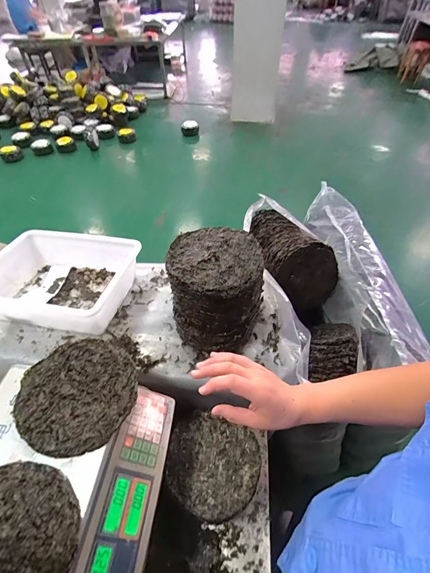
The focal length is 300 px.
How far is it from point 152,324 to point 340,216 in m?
0.787

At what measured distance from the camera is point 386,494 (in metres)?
0.274

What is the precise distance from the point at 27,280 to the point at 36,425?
539 millimetres

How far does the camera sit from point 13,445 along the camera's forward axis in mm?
477

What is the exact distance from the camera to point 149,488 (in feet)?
1.656

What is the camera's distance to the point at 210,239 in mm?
677

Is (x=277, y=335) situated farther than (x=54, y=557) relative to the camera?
Yes

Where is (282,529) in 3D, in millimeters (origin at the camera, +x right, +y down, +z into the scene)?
(239, 864, 1072)

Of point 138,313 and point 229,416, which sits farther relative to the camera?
point 138,313

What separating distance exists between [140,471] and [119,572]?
12.5 centimetres

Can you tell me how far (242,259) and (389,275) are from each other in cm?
54.0

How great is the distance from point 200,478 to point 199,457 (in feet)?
0.122

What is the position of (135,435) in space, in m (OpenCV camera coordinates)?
(-0.139, 0.262, 0.528)

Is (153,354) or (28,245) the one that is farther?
(28,245)

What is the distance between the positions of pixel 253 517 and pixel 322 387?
40.1 centimetres

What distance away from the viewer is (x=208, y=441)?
0.656 m

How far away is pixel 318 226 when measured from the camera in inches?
42.91

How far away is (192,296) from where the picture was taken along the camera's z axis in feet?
1.956

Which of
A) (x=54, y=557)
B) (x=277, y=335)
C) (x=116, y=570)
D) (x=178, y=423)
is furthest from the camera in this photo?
(x=277, y=335)

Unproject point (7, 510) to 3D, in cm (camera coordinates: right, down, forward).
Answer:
(-28.3, 30.6, 41.2)

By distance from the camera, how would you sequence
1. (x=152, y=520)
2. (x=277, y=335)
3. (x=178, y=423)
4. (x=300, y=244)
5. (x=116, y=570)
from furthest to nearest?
(x=300, y=244) → (x=277, y=335) → (x=178, y=423) → (x=152, y=520) → (x=116, y=570)

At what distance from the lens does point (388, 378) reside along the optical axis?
0.437 metres

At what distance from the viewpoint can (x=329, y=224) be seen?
107.2cm
